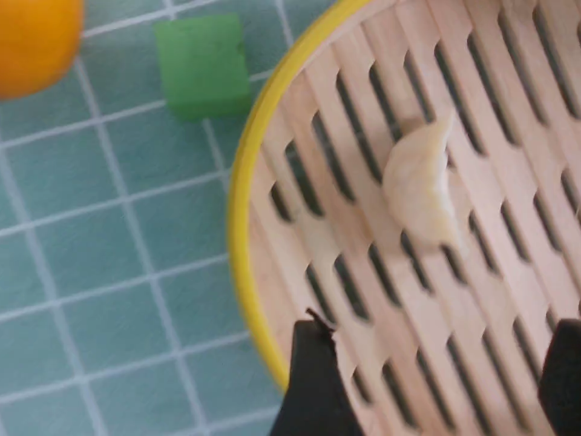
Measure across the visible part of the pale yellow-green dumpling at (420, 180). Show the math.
True size ≈ 4.4 cm
Edges: (416, 130), (425, 241)
Apparent size = √((425 − 416)² + (241 − 130)²) = 111 px
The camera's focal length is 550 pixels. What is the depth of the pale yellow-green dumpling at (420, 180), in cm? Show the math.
Depth = focal length × true size ÷ apparent size = 550 × 4.4 ÷ 111 = 21.8 cm
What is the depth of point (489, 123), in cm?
21.6
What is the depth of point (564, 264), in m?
0.217
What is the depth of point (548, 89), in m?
0.217
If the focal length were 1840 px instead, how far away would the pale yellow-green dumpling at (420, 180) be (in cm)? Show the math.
Depth = focal length × true size ÷ apparent size = 1840 × 4.4 ÷ 111 = 72.9 cm
